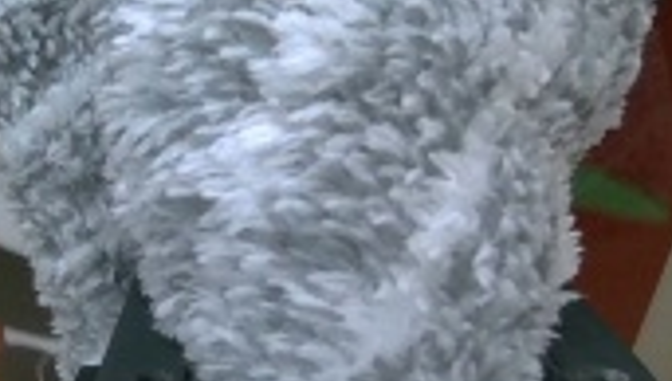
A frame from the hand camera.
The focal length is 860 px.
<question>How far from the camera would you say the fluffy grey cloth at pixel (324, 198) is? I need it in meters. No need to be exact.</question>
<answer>0.07 m</answer>
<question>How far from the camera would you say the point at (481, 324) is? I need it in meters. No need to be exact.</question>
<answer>0.07 m</answer>
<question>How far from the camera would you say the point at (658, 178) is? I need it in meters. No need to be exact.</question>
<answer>0.13 m</answer>
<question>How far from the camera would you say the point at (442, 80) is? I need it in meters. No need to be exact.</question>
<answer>0.08 m</answer>
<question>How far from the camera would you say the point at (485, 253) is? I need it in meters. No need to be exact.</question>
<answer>0.08 m</answer>
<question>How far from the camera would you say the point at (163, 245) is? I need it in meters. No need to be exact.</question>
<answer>0.08 m</answer>
